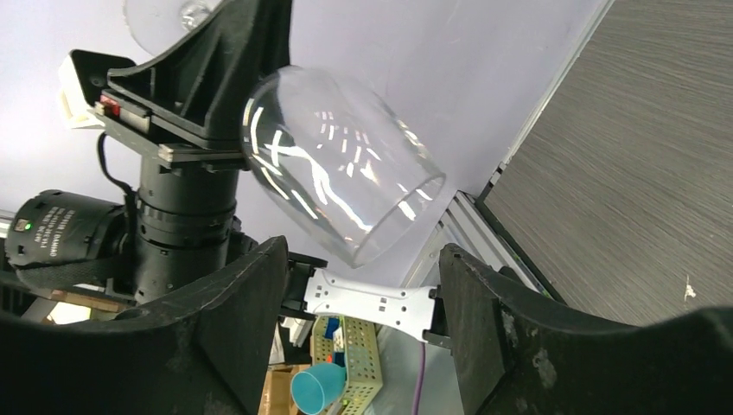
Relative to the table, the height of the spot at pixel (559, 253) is 0 cm.
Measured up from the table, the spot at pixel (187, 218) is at 41 cm.
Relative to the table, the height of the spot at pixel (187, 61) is 43 cm.
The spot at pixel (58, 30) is 65 cm above the table.
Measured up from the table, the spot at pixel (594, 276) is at 0 cm.
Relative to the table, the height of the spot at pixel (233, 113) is 40 cm.
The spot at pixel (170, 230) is 42 cm above the table.
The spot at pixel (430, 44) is 18 cm above the table.
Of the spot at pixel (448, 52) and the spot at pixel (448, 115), the spot at pixel (448, 52) is higher.
